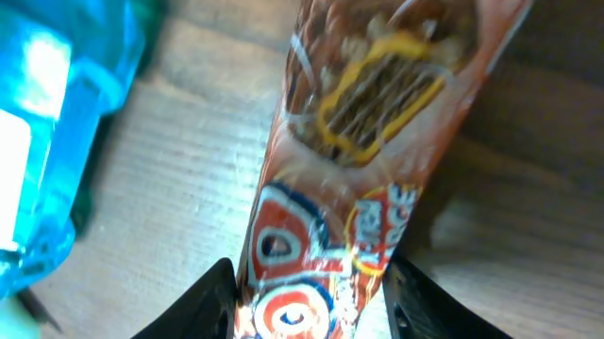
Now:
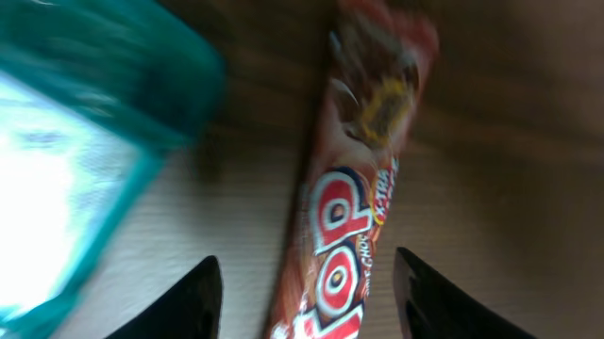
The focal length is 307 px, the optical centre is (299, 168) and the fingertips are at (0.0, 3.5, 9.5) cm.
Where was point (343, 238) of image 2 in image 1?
[294, 277]
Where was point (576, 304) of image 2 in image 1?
out of view
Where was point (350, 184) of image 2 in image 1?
[295, 210]
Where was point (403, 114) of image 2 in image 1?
[423, 102]
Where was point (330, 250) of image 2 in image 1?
[271, 289]
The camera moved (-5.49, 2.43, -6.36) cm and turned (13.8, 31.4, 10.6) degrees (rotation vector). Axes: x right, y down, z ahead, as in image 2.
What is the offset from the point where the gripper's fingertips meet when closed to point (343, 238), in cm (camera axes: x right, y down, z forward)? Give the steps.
Same point in image 1: (294, 277)
Lens distortion: small
With the camera's turn undone = (294, 277) rotated by (-13.8, -31.4, -10.6) degrees = (128, 418)
Disparity in x = 128 − 343 = -215 px
Pixels from centre = 128 − 299 = -171 px
Depth = (focal length × move right − pixels from centre × move ahead) / disparity = (307 × (-5.49) − (-171) × (-6.36)) / (-215) = (-1685.43 − 1087.56) / (-215) = -2772.99 / (-215) = 12.9 cm
Right of the camera = (x − centre x) × depth / focal length = (343 − 299) × 12.9 / 307 = 1.8 cm
Down from the camera = (y − centre y) × depth / focal length = (238 − 168) × 12.9 / 307 = 2.9 cm
Offset = (right, down, depth) − fingertips = (1.8, 2.9, 12.9) − (0.0, 3.5, 9.5) = (1.8, -0.6, 3.4) cm
Between the fingers? no
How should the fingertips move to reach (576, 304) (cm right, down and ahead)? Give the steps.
Same point in image 1: out of view, so can't triangulate
Depth by eye ≈ 19.9 cm
Right of the camera ≈ 18.1 cm
Down from the camera ≈ 8.9 cm
Offset = (right, down, depth) − fingertips = (18.1, 8.9, 19.9) − (0.0, 3.5, 9.5) = (18.1, 5.4, 10.4) cm
Between the fingers? no
